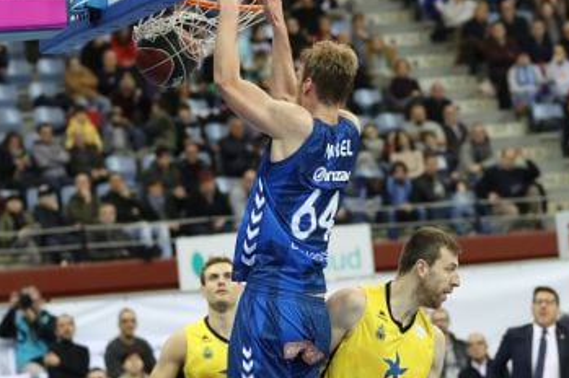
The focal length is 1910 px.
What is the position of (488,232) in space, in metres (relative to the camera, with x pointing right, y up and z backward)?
(2.49, -0.53, -23.35)

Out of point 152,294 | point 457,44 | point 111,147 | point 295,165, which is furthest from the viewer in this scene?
point 457,44

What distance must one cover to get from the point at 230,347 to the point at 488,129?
19.6m

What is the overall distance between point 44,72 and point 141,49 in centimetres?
1638

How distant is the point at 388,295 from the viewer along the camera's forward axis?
8.43 meters

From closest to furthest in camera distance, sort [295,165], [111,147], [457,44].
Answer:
1. [295,165]
2. [111,147]
3. [457,44]

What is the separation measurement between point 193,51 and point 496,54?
18.9 metres

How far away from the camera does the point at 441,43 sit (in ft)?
95.4

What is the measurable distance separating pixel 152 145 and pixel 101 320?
4.67 meters

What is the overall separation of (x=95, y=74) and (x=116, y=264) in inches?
184

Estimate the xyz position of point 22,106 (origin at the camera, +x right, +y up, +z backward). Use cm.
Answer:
(-352, 110, -2559)

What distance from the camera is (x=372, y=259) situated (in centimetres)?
2092

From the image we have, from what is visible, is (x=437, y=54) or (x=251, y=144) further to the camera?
(x=437, y=54)

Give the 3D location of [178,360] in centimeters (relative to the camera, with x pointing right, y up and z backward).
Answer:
(-56, -90, -999)

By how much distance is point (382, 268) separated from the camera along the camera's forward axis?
2215 centimetres

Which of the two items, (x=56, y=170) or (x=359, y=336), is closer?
(x=359, y=336)

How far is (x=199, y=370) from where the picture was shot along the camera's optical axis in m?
10.00

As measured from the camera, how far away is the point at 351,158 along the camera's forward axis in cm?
800

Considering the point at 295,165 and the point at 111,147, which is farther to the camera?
the point at 111,147

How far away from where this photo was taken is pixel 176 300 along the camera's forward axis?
20.0 meters

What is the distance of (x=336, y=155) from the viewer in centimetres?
788

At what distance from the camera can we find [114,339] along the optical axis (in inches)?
713

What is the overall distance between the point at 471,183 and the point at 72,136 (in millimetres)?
5135
